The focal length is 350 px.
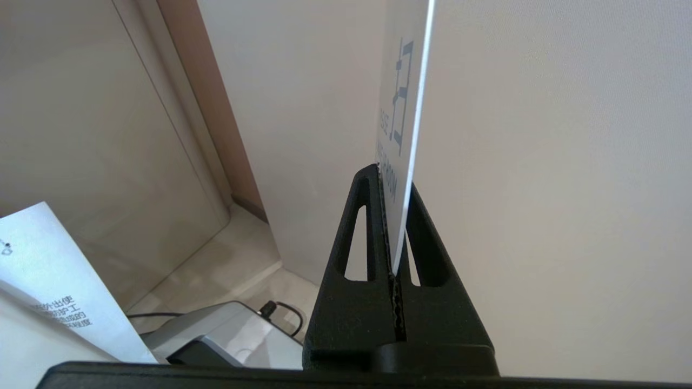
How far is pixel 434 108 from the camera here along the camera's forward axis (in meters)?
0.407

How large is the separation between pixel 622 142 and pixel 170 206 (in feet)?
3.138

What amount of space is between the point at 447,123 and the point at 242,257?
800 mm

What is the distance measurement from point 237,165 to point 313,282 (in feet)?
1.338

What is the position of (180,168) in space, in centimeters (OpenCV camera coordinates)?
(-44.2, -7.4, 92.6)

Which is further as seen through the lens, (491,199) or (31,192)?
(31,192)

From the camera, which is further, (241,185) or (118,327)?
(241,185)

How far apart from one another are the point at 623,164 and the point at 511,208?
0.443 ft

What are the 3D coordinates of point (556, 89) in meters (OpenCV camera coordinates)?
(0.198, -0.101, 0.325)

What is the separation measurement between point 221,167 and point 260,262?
0.313 meters

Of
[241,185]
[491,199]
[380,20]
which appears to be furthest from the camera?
[241,185]

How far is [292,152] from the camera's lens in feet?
2.024

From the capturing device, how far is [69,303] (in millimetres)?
240

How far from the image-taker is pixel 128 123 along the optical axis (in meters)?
0.774

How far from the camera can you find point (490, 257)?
53.9cm

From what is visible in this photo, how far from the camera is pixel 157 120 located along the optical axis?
2.718 ft

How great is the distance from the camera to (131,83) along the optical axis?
0.752m

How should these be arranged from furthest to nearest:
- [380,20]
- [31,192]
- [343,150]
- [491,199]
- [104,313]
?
1. [31,192]
2. [343,150]
3. [491,199]
4. [380,20]
5. [104,313]

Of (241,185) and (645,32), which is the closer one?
(645,32)

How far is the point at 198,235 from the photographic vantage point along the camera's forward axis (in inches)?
41.39

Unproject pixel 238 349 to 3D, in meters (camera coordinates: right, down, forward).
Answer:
(-0.204, 0.288, 0.655)

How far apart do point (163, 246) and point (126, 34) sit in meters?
0.531

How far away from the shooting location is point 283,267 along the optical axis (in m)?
1.004
